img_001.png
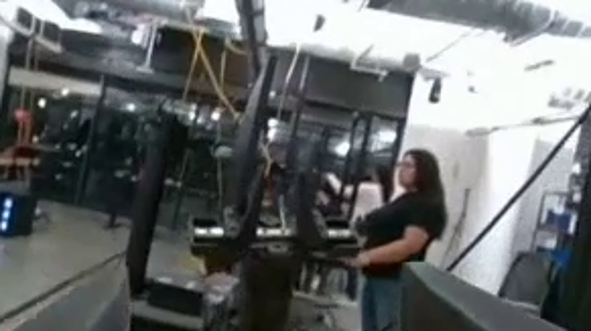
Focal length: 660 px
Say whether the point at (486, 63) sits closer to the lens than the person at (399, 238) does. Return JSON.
{"value": false}
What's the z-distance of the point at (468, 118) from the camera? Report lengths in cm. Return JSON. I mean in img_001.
{"value_cm": 575}
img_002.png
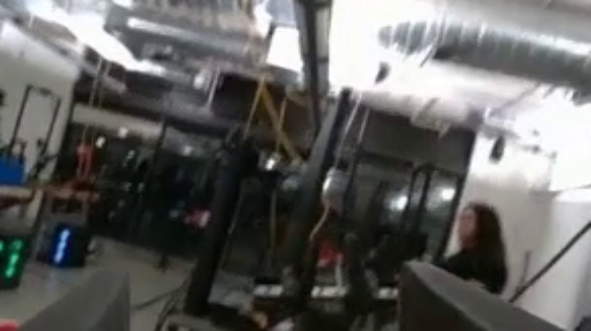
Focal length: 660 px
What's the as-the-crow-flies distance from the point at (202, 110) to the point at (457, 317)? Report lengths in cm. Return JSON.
{"value_cm": 598}
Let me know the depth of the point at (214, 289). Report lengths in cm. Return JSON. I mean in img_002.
{"value_cm": 145}
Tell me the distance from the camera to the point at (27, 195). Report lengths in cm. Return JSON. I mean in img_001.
{"value_cm": 578}
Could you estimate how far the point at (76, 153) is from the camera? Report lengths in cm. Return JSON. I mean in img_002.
{"value_cm": 578}
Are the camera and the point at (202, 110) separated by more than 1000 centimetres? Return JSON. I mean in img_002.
{"value": false}
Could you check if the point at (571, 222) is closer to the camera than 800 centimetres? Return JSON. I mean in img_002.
{"value": true}
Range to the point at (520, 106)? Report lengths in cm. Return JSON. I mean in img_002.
{"value_cm": 568}
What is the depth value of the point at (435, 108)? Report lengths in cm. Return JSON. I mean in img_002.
{"value_cm": 576}
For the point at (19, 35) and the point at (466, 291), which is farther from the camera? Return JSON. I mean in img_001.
{"value": "point at (19, 35)"}
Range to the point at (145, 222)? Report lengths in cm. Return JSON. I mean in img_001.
{"value_cm": 131}
